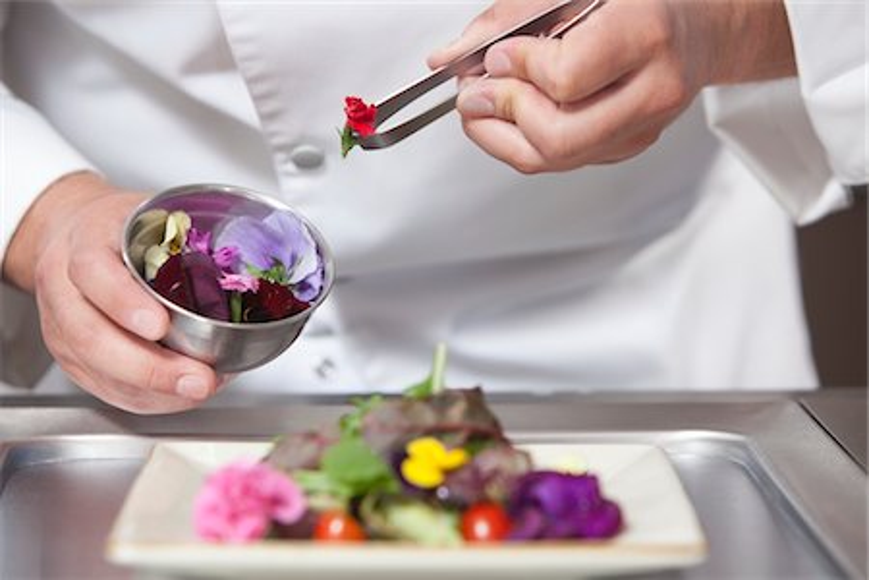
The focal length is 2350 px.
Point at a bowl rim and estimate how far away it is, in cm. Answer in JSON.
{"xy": [234, 194], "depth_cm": 106.5}
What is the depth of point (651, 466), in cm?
97.1
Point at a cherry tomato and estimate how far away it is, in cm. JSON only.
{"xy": [336, 526], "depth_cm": 88.8}
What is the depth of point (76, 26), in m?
1.346
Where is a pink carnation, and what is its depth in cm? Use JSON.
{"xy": [246, 503], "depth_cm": 88.7}
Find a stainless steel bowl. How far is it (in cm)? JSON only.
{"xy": [196, 325], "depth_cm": 102.9}
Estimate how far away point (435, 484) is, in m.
0.900
